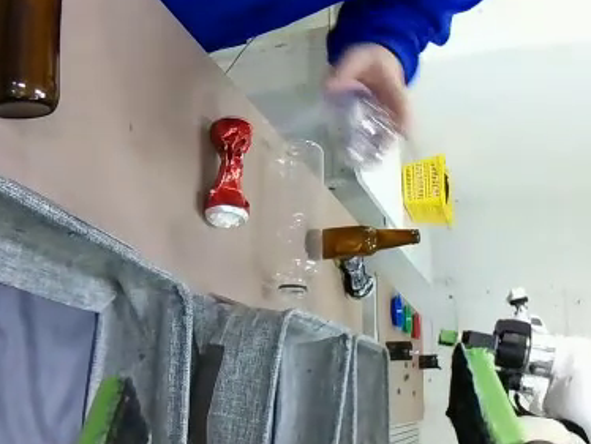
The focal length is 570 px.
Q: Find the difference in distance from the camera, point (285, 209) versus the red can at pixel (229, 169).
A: 0.24 m
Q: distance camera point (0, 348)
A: 0.35 m
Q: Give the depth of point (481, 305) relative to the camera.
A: 3.68 m
